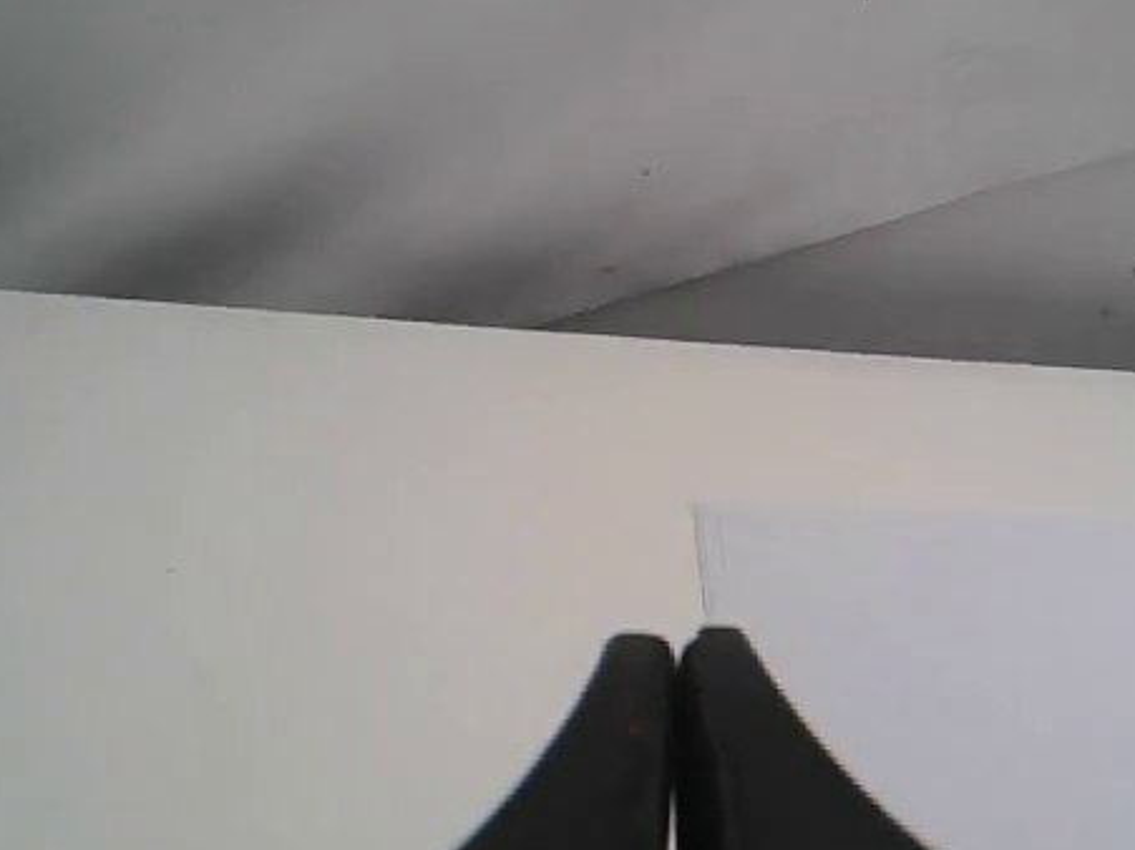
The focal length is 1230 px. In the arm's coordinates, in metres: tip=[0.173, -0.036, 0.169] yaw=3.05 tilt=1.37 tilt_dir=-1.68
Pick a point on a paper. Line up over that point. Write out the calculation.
Paper: at (1075, 697)
Spot straight below the gripper: below the image
Error right in the image ≈ 0.171 m
Error up in the image ≈ 0.251 m
Image right, in the arm's axes = (cos(yaw), sin(yaw)) = (cos(3.05), sin(3.05)) = (-0.996, 0.091)
Image up, in the arm's axes = (-sin(yaw), cos(yaw)) = (-0.091, -0.996)
Move = error right · image right + error up · image up = 0.171 · (-0.996, 0.091) + 0.251 · (-0.091, -0.996) = (-0.193, -0.234) m
Goal = tip + move = (0.173, -0.036) + (-0.193, -0.234) = (-0.020, -0.270) m
Length of the move = √((-0.193)² + (-0.234)²) = 0.303 m
Lined up before moving (within 0.02 m)? 0.303 ≥ 0.02, so no
